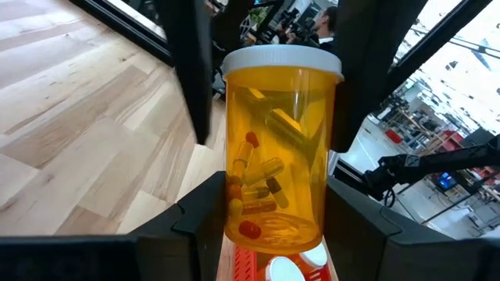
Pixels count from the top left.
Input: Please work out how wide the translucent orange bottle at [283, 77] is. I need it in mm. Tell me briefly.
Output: About 36 mm, judging by the image.
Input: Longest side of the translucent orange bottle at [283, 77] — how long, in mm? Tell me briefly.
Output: 68 mm.
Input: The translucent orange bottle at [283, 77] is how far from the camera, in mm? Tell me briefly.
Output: Somewhere near 80 mm.
